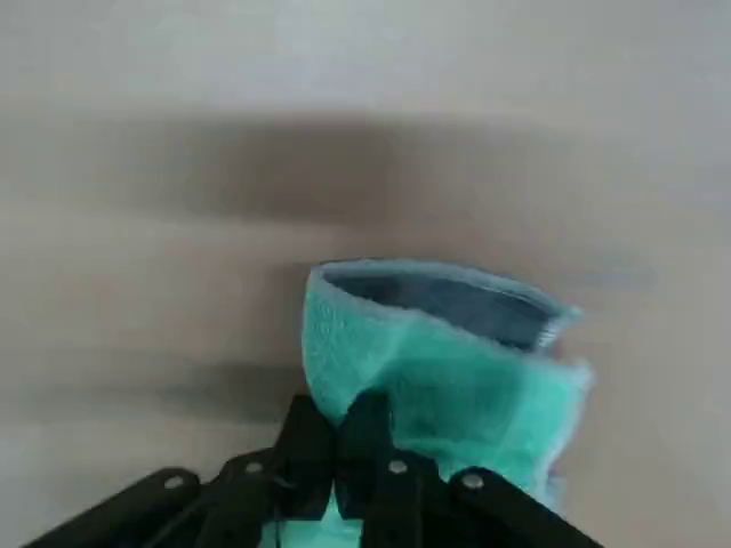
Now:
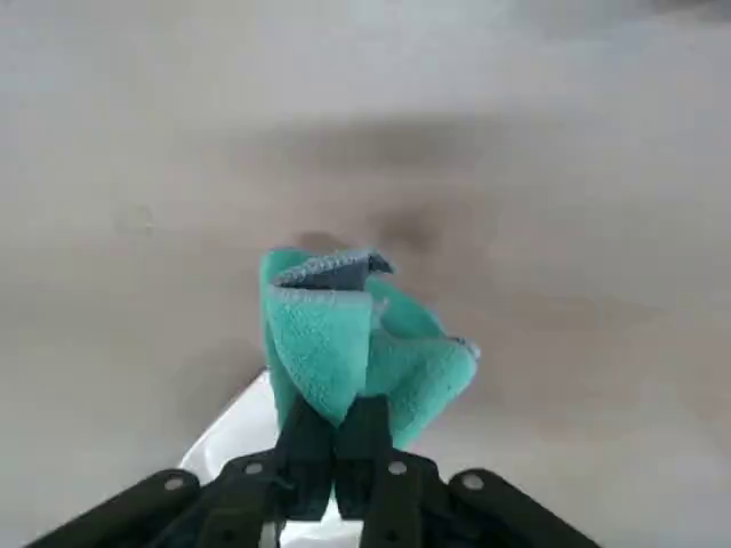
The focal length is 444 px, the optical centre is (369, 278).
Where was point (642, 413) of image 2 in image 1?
hidden
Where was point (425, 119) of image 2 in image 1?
out of view
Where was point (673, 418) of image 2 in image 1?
hidden
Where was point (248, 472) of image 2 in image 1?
on the gripper
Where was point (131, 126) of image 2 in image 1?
out of view
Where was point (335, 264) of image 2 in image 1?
moved
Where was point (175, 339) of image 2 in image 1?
out of view
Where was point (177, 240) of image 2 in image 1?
out of view
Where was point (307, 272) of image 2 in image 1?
moved
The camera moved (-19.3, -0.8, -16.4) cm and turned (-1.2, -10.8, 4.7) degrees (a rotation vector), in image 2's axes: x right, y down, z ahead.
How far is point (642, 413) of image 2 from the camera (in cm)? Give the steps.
Same point in image 1: hidden, so can't triangulate
Estimated depth ≈ 37.8 cm
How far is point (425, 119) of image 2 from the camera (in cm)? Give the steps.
Same point in image 1: out of view, so can't triangulate
Estimated depth ≈ 28.6 cm
